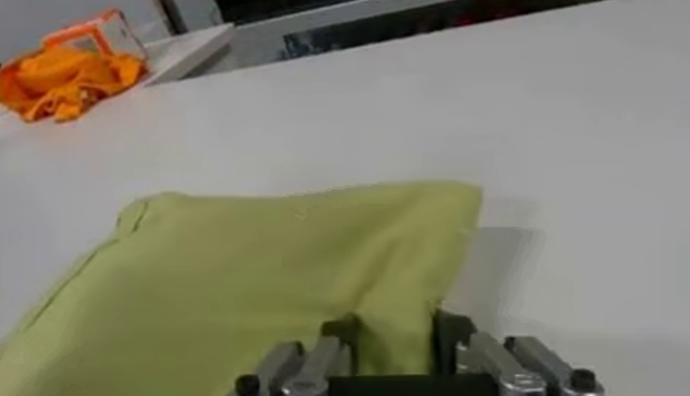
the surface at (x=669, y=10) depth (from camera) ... 453mm.
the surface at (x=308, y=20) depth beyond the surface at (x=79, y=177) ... 674mm.
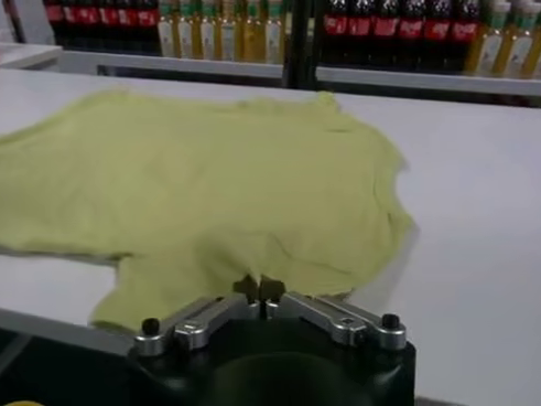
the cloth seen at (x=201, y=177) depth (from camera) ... 401mm.
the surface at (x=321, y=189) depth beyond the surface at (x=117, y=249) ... 97mm.
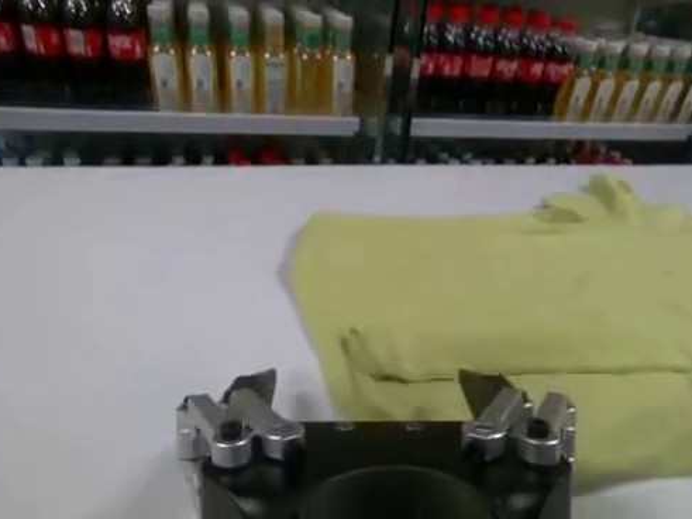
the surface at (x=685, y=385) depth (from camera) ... 271mm.
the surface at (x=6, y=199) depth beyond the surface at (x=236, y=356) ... 134mm.
